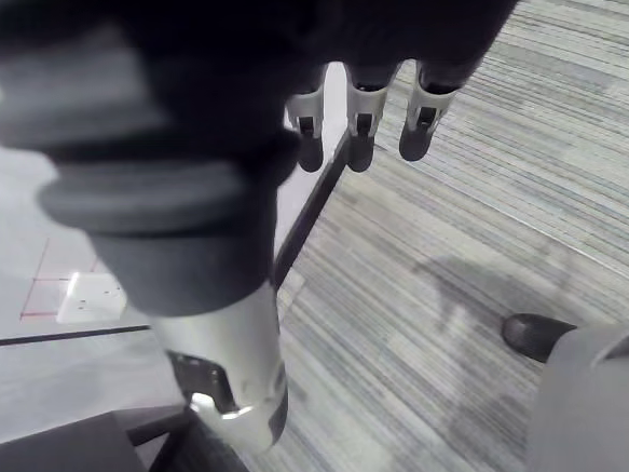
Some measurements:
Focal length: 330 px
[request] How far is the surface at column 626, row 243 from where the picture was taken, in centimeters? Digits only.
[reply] 50.1
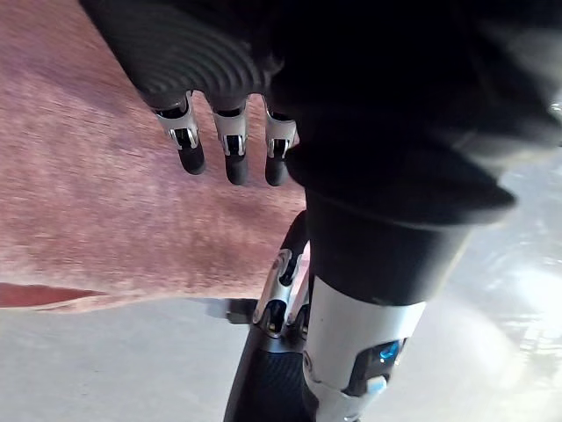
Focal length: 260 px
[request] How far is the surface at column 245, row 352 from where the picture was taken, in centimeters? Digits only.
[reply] 15.6
